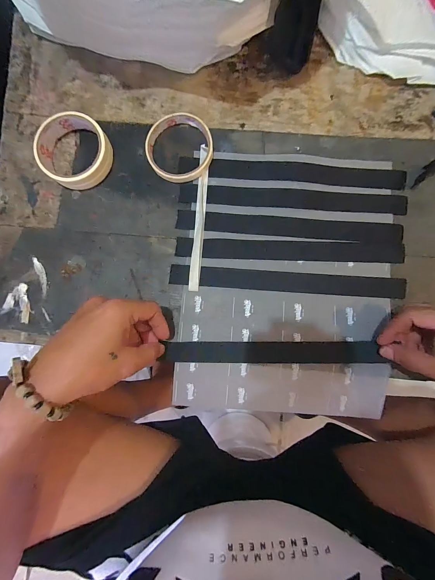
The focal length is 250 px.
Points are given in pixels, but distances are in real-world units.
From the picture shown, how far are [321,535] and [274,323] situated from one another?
0.687ft

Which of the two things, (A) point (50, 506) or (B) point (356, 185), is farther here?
(B) point (356, 185)

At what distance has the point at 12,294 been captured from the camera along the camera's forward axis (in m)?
0.328

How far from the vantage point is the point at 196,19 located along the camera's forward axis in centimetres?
29.8

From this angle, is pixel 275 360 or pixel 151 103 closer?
pixel 275 360

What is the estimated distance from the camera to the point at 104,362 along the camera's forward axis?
219 mm

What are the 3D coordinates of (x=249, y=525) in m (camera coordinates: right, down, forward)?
(0.032, 0.242, 0.261)

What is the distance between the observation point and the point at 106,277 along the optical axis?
33.0 centimetres

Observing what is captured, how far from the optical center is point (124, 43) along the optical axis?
31.2 centimetres

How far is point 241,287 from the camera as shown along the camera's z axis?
0.326 meters

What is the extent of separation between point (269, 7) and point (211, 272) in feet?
1.086

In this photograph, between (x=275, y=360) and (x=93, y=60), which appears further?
(x=93, y=60)

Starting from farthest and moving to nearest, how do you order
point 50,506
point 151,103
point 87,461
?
point 151,103 → point 87,461 → point 50,506

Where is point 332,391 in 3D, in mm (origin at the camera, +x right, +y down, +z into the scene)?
(140, 124, 311)

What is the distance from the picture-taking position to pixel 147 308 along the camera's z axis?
26.0cm

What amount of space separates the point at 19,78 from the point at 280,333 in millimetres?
485

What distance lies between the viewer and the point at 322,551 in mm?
233

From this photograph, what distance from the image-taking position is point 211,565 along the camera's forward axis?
0.761ft

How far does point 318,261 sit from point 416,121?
22.5cm

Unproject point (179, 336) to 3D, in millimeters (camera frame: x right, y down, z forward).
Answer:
(-48, 58, 317)

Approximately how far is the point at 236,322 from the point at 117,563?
1.117ft

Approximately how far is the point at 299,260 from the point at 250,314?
0.093 metres

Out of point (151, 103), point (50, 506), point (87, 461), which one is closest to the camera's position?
point (50, 506)
